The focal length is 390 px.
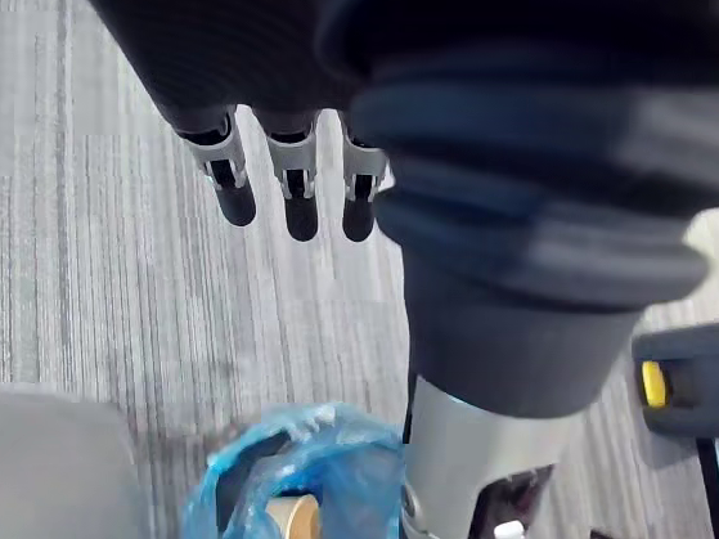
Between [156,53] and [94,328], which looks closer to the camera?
[156,53]

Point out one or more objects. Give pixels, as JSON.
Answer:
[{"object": "brown paper cup", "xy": [295, 525]}]

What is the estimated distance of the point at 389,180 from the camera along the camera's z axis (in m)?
0.182

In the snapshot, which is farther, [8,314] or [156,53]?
[8,314]

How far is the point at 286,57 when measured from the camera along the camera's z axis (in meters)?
0.067

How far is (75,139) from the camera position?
568 millimetres

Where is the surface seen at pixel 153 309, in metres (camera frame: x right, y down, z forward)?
(-0.287, 0.057, 0.555)

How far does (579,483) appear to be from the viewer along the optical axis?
88.8 centimetres

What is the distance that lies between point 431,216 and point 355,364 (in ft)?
2.117

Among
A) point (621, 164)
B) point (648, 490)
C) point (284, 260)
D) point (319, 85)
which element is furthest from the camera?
point (648, 490)

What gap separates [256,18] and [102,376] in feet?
1.854

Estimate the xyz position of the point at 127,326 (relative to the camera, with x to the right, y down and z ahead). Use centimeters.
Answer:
(-31.0, 7.7, 53.2)

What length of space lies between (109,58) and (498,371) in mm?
763

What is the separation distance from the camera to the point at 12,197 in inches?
19.87

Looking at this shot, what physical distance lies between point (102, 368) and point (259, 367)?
0.198m

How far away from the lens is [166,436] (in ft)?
1.676

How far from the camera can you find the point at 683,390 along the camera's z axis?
1.097 meters

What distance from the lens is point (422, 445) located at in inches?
2.41
